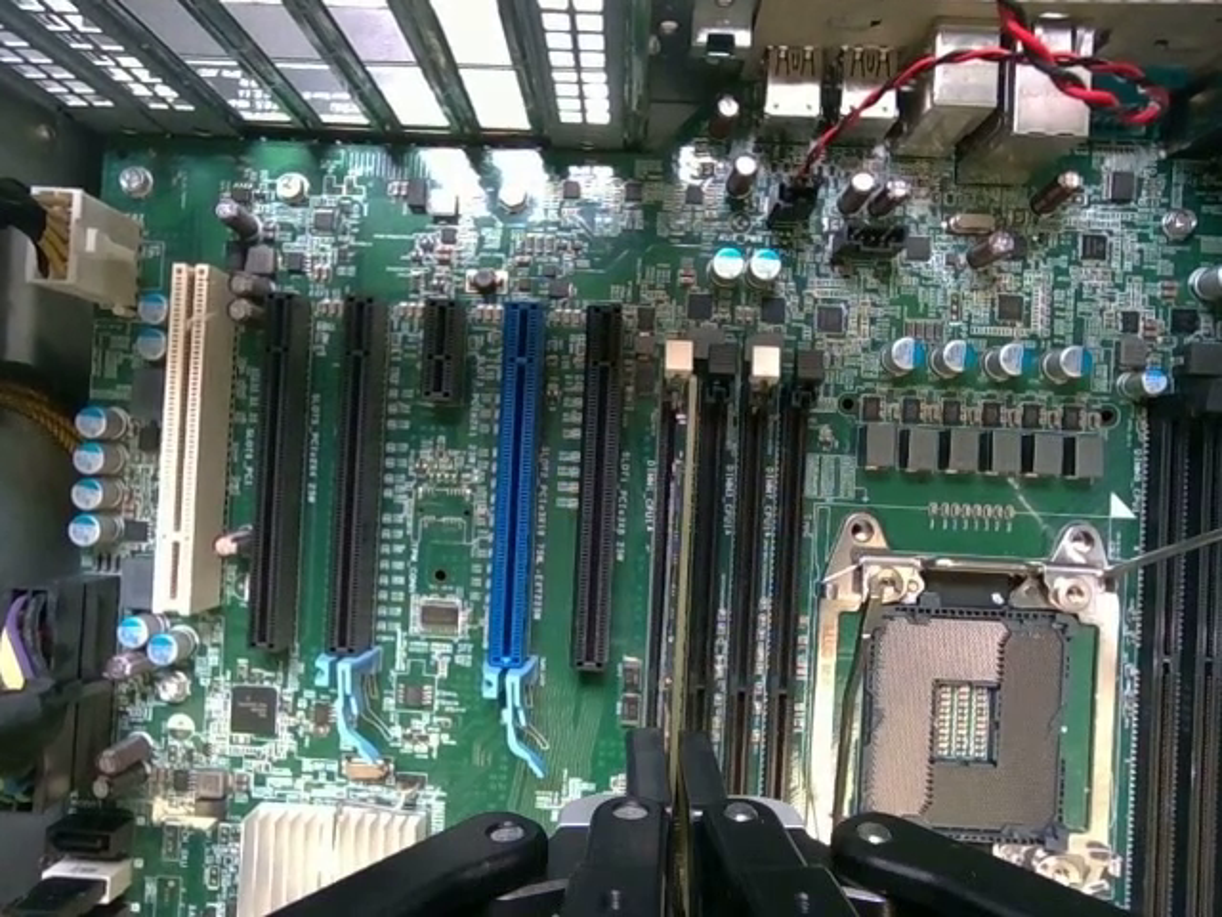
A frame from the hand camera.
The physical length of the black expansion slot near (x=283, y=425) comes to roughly 8.9cm.
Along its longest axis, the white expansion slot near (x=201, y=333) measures 8.5cm.
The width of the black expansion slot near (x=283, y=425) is 1.2cm.
